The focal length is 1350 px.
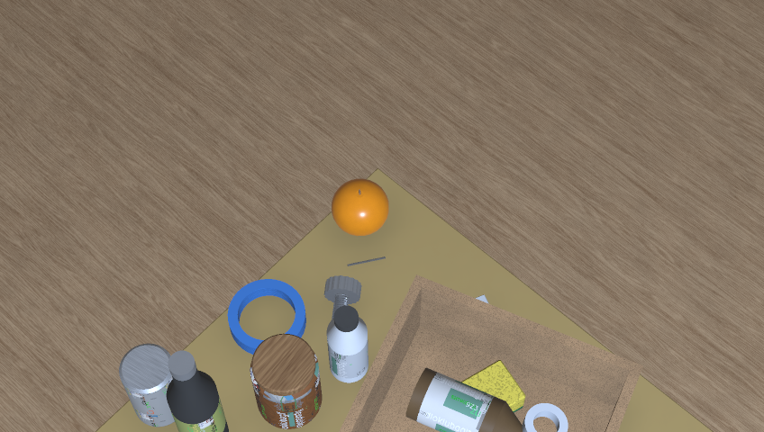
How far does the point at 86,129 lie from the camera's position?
2.74 m

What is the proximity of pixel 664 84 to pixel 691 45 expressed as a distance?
119 millimetres

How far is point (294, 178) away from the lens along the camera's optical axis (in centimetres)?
267.9

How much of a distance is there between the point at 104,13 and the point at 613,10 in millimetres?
1088

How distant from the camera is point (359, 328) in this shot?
1.65 meters

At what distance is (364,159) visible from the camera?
270.0cm

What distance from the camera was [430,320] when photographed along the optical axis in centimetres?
175.8

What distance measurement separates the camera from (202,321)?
252.7cm

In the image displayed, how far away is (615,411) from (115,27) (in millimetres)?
1642

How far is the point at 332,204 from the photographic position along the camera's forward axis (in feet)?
5.97

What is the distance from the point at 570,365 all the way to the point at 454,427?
0.17 meters

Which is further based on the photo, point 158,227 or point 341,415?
point 158,227

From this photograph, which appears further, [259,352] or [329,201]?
[329,201]

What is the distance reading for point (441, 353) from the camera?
1.77m

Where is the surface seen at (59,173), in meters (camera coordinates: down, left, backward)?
(-0.085, 0.644, -2.686)

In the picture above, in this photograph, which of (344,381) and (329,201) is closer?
(344,381)

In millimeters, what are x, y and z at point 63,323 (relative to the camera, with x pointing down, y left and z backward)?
(202, 597, -2526)
